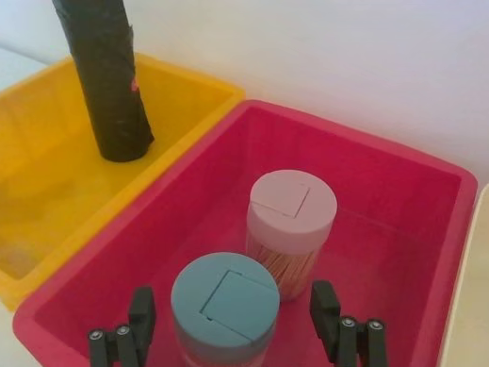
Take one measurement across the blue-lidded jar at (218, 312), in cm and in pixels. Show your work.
Real span: about 4.6 cm
Edges: (174, 315), (278, 309)
Span in pixels = sqrt((278 - 174)^2 + (315 - 309)^2) = 104 px
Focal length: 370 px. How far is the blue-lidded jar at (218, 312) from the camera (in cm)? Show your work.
Depth = focal length * real span / span in pixels = 370 * 4.6 / 104 = 16.4 cm
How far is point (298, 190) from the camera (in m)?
0.212
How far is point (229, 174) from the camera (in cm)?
31.0
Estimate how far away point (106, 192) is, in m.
0.326
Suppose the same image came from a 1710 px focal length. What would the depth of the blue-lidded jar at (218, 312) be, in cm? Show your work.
Depth = focal length * real span / span in pixels = 1710 * 4.6 / 104 = 75.6 cm
